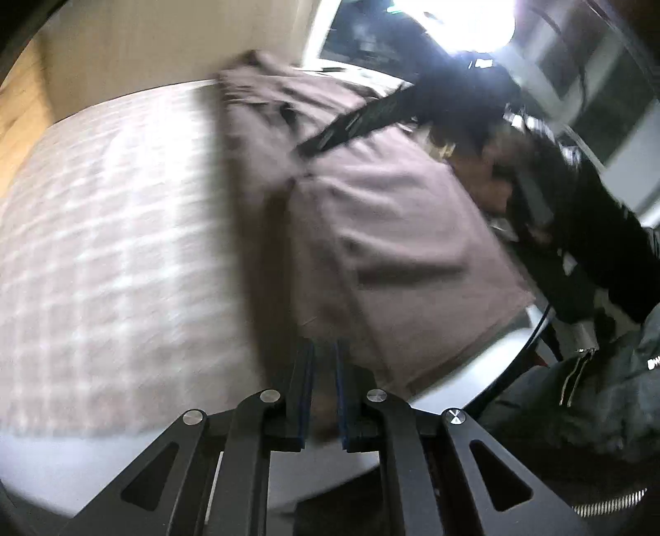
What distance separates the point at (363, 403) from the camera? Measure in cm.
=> About 7.5 cm.
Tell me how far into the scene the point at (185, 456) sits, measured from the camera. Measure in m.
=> About 0.047 m.
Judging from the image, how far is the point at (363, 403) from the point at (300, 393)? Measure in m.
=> About 0.022 m.
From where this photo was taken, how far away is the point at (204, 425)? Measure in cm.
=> About 6.0 cm.
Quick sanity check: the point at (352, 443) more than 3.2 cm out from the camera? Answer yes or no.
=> Yes.
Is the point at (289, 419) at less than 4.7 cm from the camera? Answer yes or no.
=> No.
